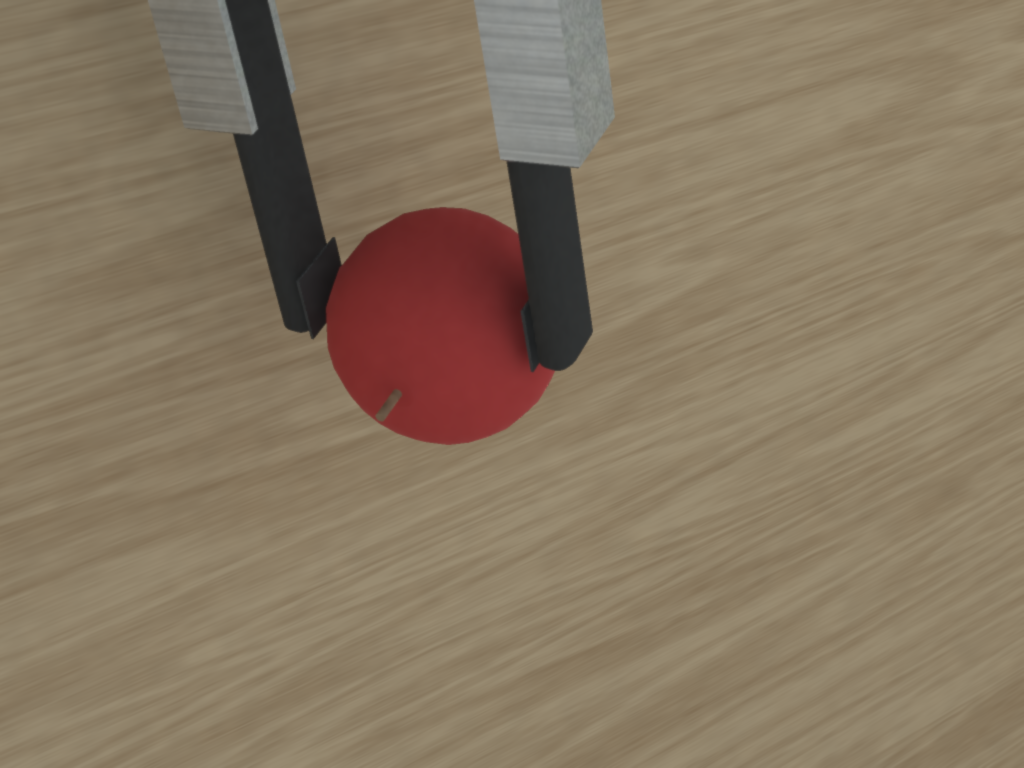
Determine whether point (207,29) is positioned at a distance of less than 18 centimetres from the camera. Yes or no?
No.
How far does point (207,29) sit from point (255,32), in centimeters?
1.3
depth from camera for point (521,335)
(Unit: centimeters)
45.2
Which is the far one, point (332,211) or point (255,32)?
point (332,211)
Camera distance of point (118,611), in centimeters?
52.9
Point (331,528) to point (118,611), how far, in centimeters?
7.5
